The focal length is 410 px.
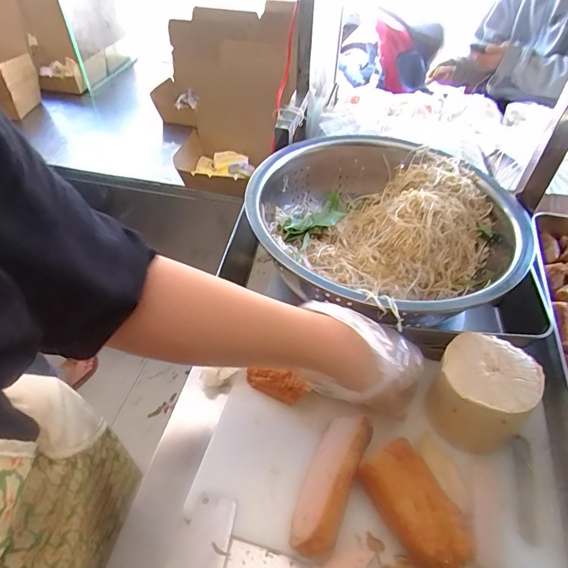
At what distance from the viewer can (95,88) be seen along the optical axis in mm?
1092

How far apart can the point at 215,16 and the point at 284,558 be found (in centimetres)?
112.9

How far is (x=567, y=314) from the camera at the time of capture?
50.2cm

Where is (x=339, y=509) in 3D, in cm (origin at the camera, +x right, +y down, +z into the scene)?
(5.0, 20.1, 36.6)

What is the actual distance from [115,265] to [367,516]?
32.7 centimetres

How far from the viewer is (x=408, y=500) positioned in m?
0.37

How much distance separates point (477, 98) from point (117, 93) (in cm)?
94.2

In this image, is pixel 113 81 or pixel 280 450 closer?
pixel 280 450

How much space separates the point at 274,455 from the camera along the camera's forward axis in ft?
1.44

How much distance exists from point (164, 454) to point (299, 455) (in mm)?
203

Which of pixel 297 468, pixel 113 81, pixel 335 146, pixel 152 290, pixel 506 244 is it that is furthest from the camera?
pixel 113 81

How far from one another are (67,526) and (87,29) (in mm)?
1170

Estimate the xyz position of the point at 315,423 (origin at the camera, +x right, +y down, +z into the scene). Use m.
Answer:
(0.035, 0.157, 0.465)

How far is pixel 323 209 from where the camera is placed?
2.307 ft

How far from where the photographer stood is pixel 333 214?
61.2cm

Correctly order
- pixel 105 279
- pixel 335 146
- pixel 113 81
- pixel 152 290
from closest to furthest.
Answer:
pixel 105 279
pixel 152 290
pixel 335 146
pixel 113 81

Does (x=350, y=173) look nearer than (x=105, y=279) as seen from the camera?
No

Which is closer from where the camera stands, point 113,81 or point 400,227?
point 400,227

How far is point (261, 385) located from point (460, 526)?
238 mm

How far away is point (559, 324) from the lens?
0.50m

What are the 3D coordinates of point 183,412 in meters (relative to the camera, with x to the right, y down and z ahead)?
(-0.132, 0.168, 0.538)

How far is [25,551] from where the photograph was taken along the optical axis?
25.1cm

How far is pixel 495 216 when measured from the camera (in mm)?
588
